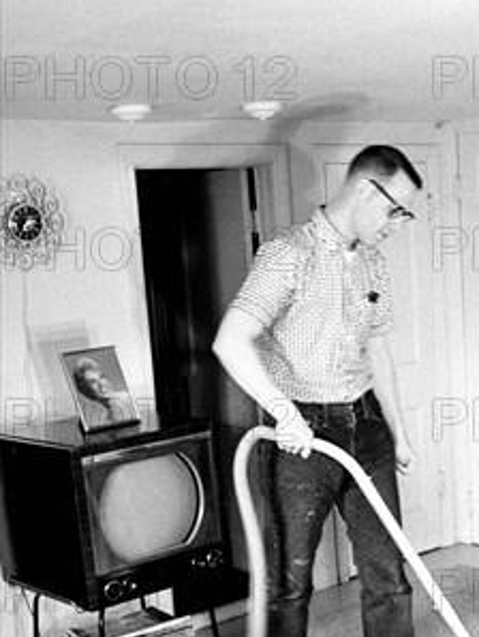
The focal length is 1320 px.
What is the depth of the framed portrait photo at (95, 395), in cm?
420.3
